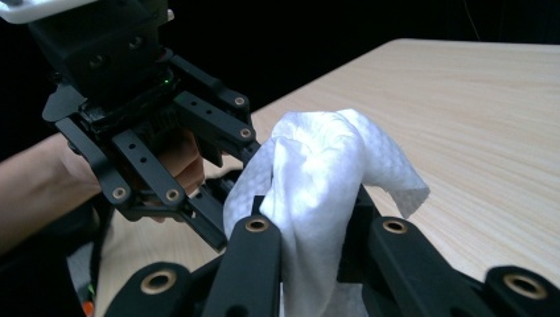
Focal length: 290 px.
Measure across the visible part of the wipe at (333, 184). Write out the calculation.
Real size ≈ 5.5 cm
Edges: (283, 282), (367, 119)
Size in the image = sqrt((367 - 283)^2 + (282 - 119)^2) = 183 px
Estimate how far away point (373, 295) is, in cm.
6.9
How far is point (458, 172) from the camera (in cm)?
24.8
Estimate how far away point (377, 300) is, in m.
0.067
